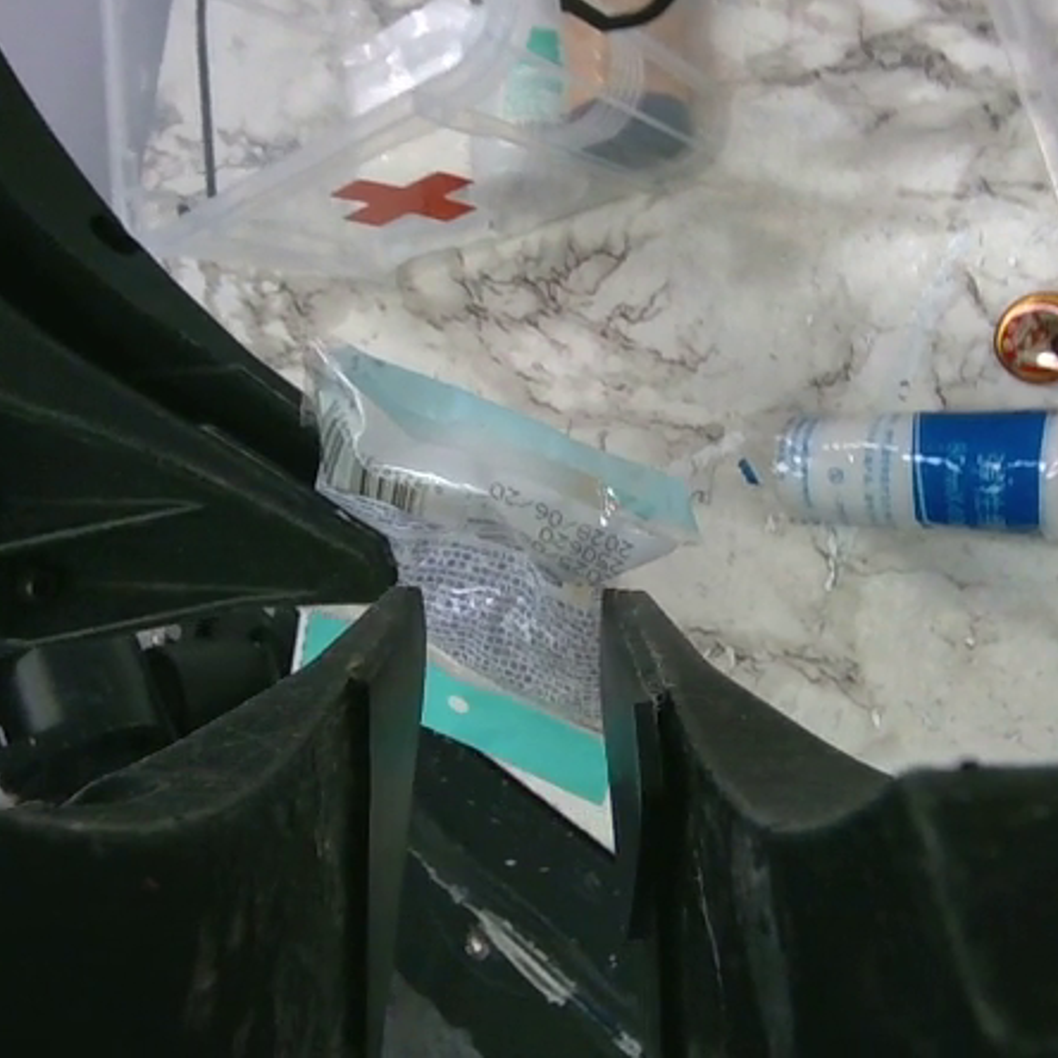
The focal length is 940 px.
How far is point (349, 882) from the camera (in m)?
0.088
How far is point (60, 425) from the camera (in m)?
0.154
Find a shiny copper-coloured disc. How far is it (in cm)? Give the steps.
Pixel: (1042, 332)
Edges: (1044, 291), (1044, 384)
Size in the image = 384 - 291 = 93 px
True size: about 2.6 cm
Distance = focal length * true size / size in the image = 940 * 2.6 / 93 = 26.3 cm
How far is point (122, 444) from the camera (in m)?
0.158
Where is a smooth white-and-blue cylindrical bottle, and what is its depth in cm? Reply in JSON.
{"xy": [932, 470], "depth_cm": 26.0}
